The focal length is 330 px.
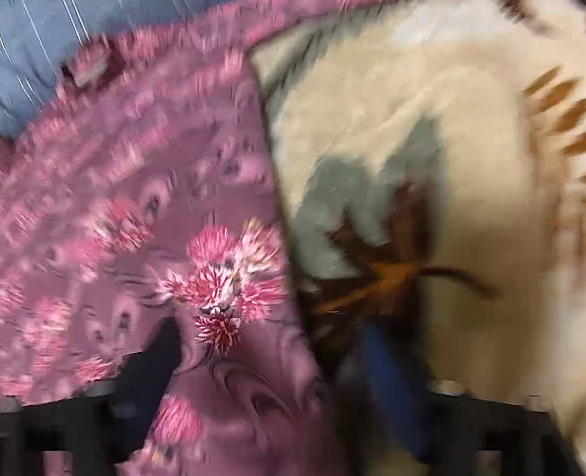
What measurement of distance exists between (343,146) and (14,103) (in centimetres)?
58.0

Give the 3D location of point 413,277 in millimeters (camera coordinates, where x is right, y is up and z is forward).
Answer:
(49, -16, 127)

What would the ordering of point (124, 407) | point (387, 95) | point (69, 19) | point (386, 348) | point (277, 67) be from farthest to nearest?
point (69, 19) → point (277, 67) → point (387, 95) → point (386, 348) → point (124, 407)

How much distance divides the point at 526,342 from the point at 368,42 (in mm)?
194

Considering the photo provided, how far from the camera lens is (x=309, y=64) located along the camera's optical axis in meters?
0.199

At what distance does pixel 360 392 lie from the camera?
4.70 inches

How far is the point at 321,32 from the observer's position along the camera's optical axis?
21.4 cm

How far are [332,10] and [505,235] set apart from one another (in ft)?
0.755

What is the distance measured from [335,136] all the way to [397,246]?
0.218ft

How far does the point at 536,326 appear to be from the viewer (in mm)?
102

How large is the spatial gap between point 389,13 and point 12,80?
575 mm

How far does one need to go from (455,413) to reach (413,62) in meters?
0.177

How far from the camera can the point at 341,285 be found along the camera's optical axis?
13.6 cm

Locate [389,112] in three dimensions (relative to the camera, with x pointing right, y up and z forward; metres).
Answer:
(0.050, 0.064, 0.157)

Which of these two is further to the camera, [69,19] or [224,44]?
[69,19]

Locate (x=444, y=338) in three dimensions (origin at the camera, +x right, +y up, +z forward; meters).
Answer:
(0.060, -0.039, 0.116)

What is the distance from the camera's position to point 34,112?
1.329 ft

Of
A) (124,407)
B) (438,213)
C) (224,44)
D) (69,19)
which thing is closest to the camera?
(124,407)

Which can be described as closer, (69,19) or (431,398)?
(431,398)

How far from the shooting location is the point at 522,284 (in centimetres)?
11.0

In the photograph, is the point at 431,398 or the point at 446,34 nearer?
the point at 431,398

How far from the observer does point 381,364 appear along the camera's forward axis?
9.2 cm

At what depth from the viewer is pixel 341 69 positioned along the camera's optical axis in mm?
183
